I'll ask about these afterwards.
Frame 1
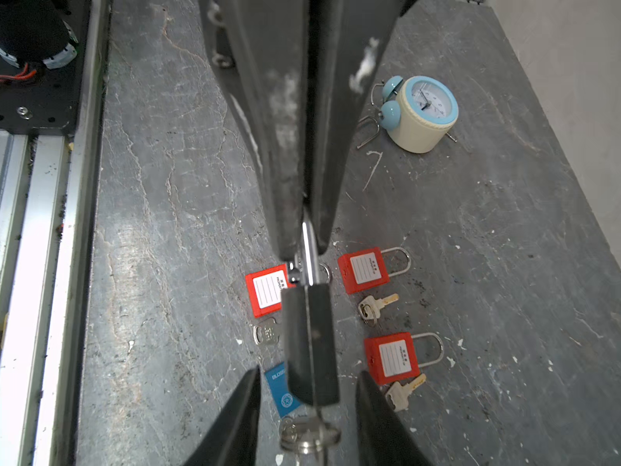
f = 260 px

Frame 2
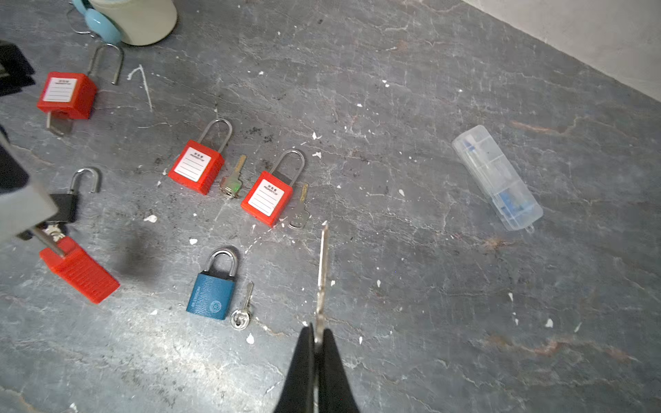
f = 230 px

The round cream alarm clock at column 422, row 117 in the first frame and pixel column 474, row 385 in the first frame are 299 millimetres apart.
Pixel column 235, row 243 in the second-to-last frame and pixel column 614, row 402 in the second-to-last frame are 501 millimetres apart.
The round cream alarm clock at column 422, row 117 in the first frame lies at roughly 327 millimetres from the camera.
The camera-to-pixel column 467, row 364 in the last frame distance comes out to 242 millimetres.
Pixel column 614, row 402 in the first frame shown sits 334 millimetres from the camera.
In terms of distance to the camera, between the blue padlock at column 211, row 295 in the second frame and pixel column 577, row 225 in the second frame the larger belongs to pixel column 577, row 225 in the second frame.
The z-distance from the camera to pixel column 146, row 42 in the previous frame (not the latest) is 326 millimetres.
